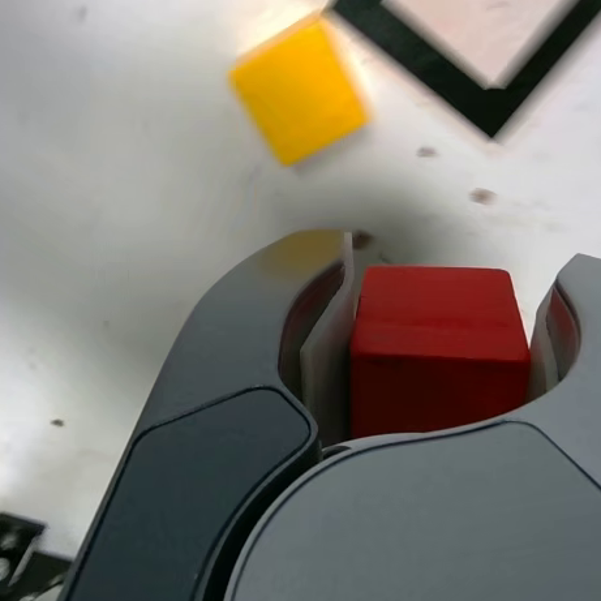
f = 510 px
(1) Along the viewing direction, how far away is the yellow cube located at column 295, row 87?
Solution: Depth: 7.0 inches.
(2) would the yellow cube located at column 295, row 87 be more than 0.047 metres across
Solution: no
